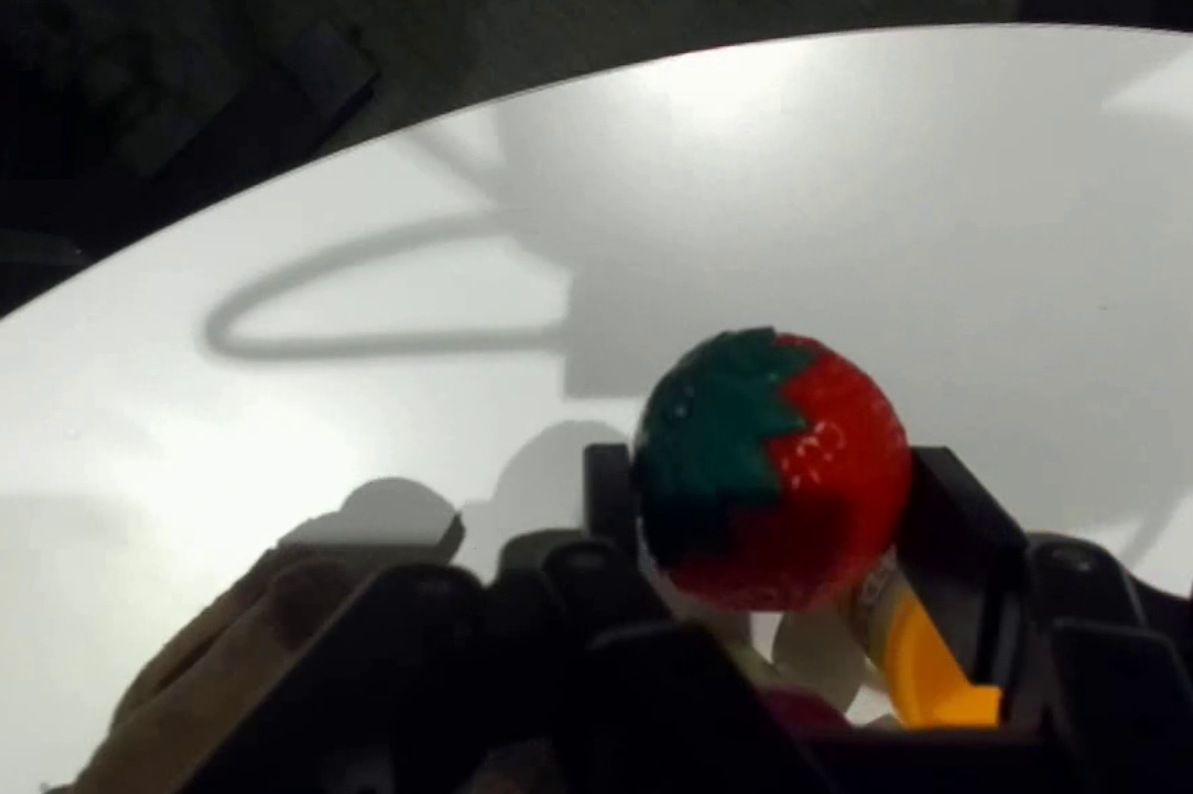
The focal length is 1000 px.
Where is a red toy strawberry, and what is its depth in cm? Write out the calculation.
Location: (776, 473)
Edges: (771, 329), (771, 611)
Span in the image = 611 − 329 = 282 px
Real span ≈ 4.4 cm
Depth = focal length × real span / span in the image = 1000 × 4.4 / 282 = 15.6 cm
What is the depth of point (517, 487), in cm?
25.8
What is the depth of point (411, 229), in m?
0.25
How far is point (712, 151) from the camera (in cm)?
25.4
